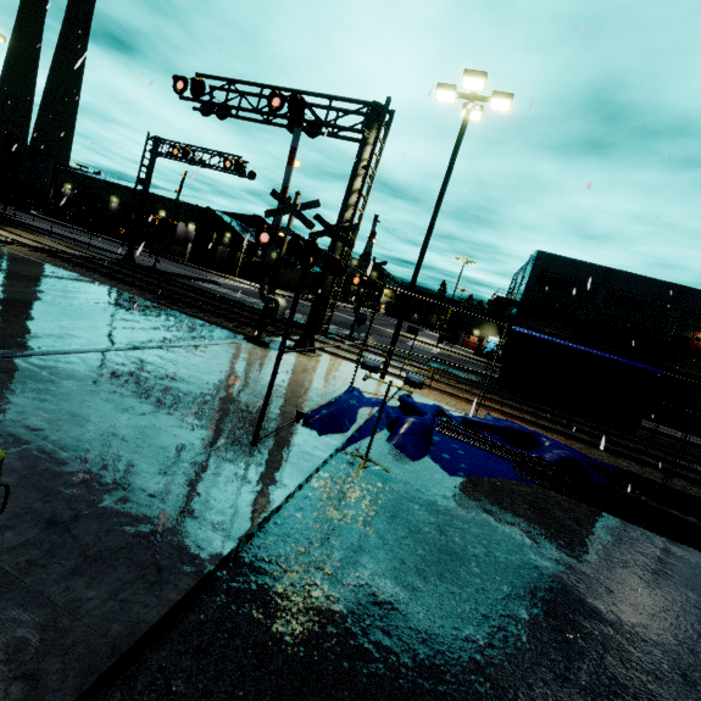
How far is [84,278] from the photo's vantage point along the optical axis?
55.3ft

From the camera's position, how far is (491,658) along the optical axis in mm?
3508

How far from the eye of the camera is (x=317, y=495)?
5.22 metres

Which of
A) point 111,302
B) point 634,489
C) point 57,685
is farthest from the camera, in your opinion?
point 111,302

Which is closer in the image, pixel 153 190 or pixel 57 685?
pixel 57 685

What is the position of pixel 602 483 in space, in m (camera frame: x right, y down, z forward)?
(5.79, 3.04, 9.15)

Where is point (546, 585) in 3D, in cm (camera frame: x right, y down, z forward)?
(238, 284, 486)

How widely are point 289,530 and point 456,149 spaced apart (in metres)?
12.7

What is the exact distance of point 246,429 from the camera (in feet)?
20.2

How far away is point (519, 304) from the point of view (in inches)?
1877

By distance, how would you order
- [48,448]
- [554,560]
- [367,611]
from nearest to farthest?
[367,611] → [48,448] → [554,560]

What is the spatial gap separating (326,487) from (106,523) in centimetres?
278

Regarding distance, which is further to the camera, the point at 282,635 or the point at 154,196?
the point at 154,196

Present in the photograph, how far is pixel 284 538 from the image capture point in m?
4.18

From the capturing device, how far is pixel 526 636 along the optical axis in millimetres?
3903

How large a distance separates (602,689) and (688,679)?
1.27 metres

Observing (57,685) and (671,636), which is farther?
(671,636)

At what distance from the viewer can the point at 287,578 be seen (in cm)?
365

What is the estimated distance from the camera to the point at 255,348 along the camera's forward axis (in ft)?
40.5

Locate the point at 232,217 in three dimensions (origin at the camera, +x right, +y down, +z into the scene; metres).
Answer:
(-17.41, -19.58, 56.54)

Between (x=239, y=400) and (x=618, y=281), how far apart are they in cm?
5390

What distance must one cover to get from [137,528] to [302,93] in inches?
566

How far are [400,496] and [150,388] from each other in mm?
4461
